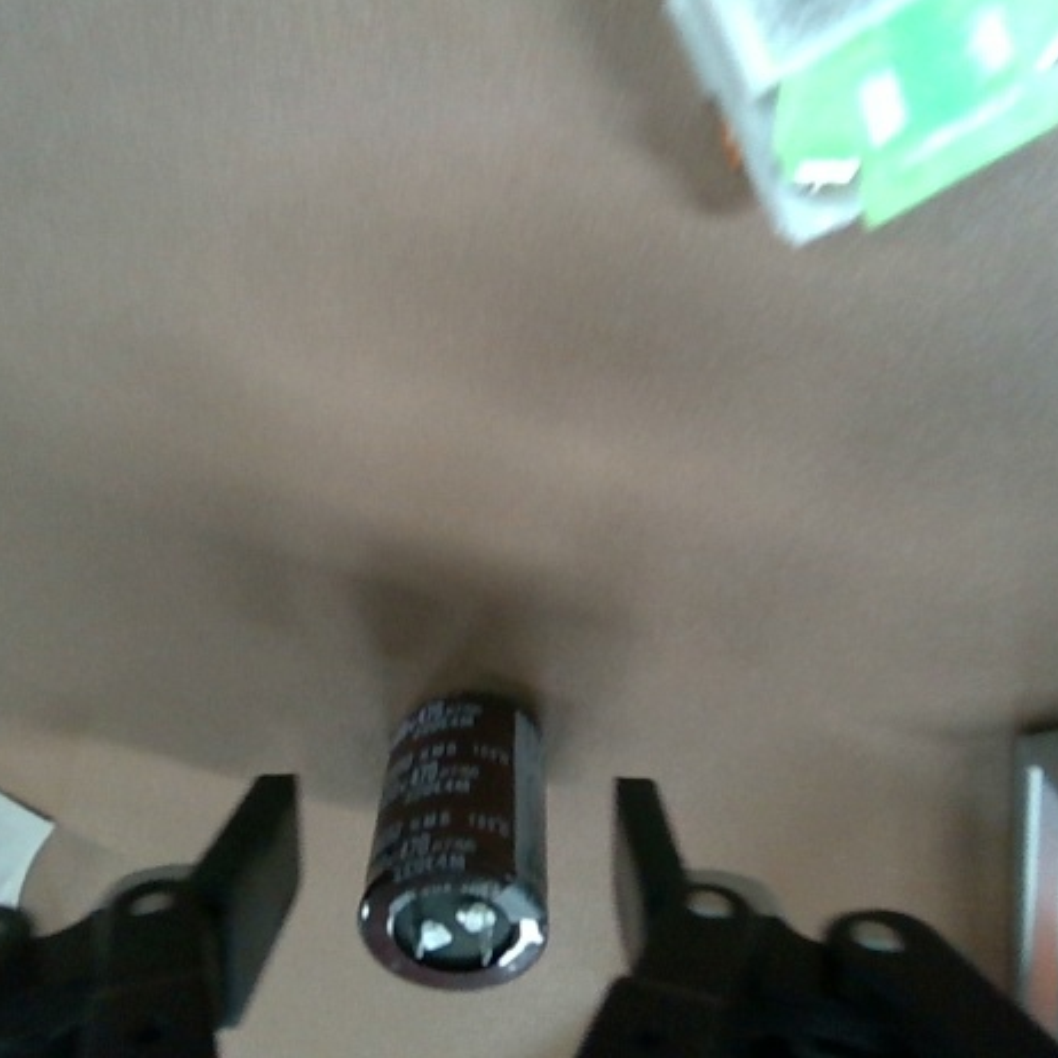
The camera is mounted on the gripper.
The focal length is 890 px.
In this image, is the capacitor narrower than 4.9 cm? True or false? true
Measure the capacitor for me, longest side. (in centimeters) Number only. 4.9
